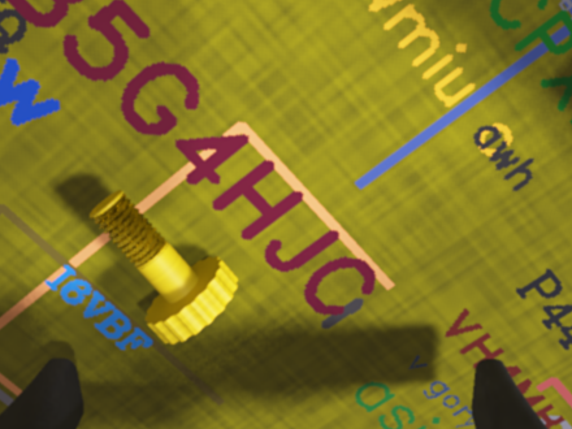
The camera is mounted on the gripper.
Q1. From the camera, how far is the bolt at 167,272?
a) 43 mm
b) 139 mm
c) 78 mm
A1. b) 139 mm

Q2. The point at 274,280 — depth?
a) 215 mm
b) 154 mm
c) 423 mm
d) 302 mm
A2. b) 154 mm

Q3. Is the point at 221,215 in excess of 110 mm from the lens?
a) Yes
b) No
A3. a) Yes

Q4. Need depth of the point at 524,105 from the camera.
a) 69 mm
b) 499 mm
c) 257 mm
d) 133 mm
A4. d) 133 mm

